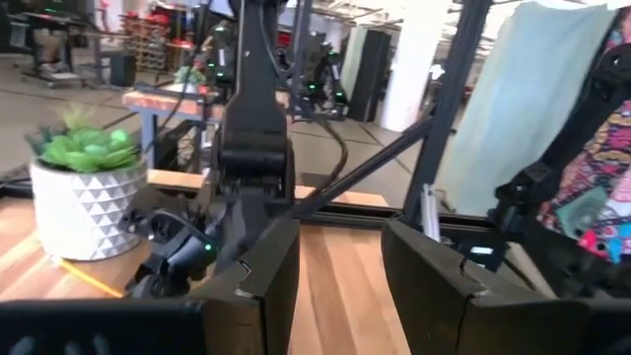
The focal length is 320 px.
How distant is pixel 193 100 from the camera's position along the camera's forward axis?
5.049ft

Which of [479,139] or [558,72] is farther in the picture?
[479,139]

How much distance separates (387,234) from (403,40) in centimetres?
523.2

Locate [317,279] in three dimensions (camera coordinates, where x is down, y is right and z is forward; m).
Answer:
(0.148, 0.001, 0.476)

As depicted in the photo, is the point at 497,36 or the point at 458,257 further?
the point at 497,36

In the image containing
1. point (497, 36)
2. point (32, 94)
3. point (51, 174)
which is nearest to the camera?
point (51, 174)

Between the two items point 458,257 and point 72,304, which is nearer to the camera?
point 72,304

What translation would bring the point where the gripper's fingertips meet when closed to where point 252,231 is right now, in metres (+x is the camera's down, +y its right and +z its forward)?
(0.028, -0.070, 0.185)

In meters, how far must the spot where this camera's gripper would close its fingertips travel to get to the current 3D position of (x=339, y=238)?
0.497

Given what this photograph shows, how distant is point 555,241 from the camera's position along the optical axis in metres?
2.052

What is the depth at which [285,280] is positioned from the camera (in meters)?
0.076

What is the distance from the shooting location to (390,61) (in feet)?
16.344

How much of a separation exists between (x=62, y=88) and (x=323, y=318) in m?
5.952

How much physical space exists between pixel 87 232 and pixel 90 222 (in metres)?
0.015

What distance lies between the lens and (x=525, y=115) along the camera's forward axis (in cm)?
238.3

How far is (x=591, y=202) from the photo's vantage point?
70.40 inches

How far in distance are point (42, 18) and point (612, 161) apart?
6608 mm

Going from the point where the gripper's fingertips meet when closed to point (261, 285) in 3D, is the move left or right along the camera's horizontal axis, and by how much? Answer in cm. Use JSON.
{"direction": "left", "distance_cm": 2.1}

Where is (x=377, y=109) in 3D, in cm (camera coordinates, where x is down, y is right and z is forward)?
(-117.7, 100.0, 536.1)

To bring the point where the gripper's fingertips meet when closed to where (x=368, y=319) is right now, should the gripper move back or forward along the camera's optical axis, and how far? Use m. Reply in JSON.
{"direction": "forward", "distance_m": 0.307}

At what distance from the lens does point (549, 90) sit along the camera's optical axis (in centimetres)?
225.3

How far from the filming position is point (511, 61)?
2375 millimetres

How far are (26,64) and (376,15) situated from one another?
5.402m

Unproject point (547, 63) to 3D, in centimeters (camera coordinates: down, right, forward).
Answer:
(-82.3, 162.6, 223.1)

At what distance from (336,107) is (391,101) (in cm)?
363.7

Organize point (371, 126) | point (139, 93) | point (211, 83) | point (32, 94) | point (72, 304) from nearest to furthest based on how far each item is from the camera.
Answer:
1. point (72, 304)
2. point (139, 93)
3. point (211, 83)
4. point (32, 94)
5. point (371, 126)

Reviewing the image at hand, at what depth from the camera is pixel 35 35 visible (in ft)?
14.973
